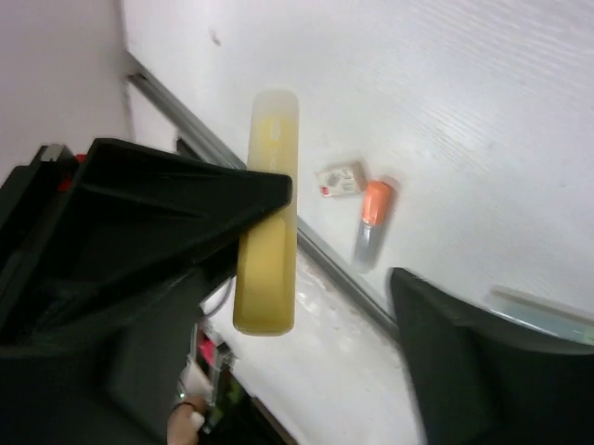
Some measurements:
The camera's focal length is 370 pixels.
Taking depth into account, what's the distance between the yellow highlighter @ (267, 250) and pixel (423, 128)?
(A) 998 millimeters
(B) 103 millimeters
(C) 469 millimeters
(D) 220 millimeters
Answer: D
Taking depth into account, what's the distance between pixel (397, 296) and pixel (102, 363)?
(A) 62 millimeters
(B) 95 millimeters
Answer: B
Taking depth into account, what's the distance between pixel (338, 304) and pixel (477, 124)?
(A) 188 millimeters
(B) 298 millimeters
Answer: B
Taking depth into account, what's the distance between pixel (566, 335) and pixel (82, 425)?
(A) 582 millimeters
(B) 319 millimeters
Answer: B
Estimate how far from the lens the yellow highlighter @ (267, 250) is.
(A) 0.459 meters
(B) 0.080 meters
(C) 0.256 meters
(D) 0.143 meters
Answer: D
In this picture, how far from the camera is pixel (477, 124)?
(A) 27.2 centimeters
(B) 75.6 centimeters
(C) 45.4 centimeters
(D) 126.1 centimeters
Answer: A
